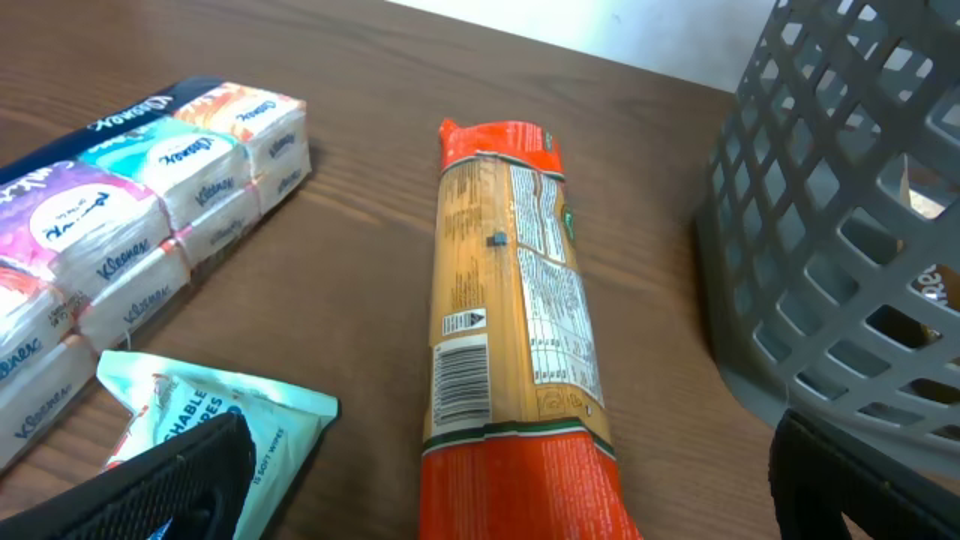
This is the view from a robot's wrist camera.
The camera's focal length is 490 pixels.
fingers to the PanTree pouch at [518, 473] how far 96 millimetres
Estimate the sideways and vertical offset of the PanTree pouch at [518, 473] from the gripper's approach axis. right by 14 millimetres and down by 75 millimetres
